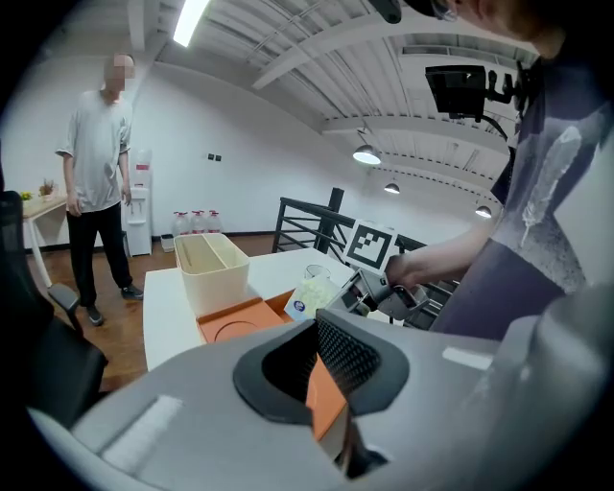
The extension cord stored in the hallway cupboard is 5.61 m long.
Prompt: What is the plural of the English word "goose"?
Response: Geese

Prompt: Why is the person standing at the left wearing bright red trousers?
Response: The trousers are black, not red.

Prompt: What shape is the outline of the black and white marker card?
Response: Roughly square

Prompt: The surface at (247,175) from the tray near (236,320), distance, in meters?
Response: 2.58 m

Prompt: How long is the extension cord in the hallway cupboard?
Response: The extension cord is 5.61 m long.

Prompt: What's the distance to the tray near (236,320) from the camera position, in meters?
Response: 0.22 m

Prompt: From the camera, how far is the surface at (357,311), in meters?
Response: 0.21 m

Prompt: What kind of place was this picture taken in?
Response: It was taken in an indoor room with white walls, a brown floor and exposed ceiling beams.

